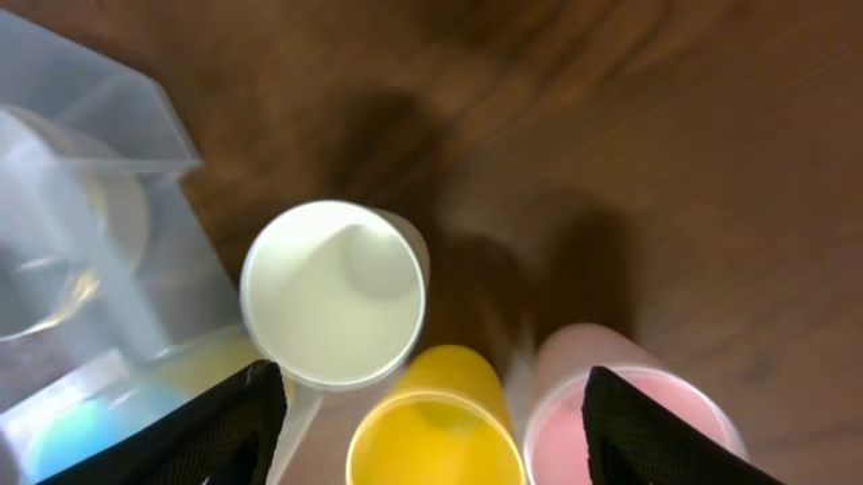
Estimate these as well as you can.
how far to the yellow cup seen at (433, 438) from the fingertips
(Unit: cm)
About 17.8 centimetres
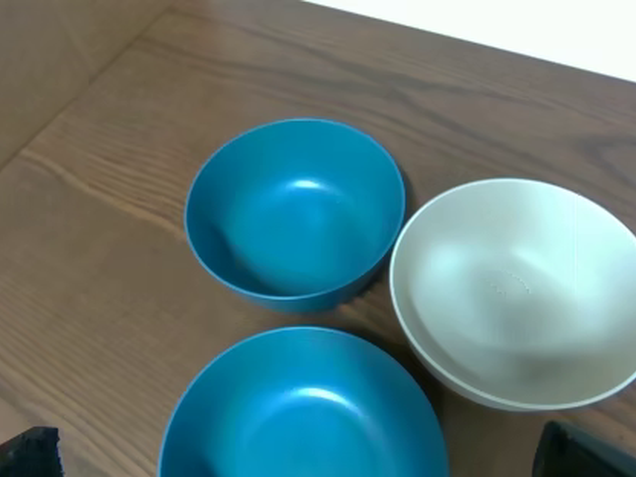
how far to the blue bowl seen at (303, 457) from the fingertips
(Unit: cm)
About 26.3 centimetres
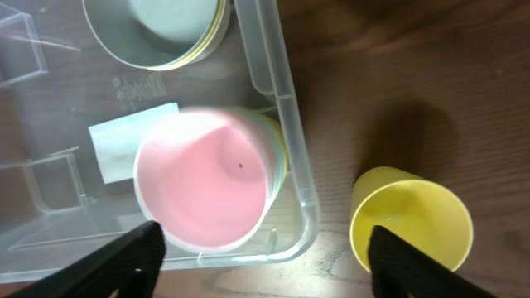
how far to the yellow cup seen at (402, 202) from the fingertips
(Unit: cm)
About 20.9 centimetres
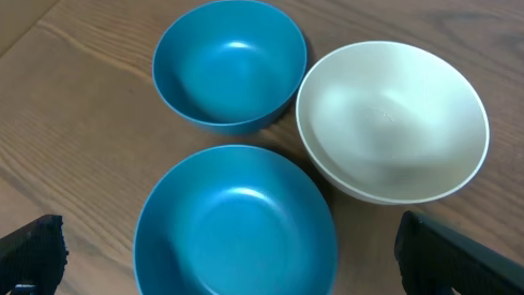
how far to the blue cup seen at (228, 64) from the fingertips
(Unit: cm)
About 36.8 centimetres
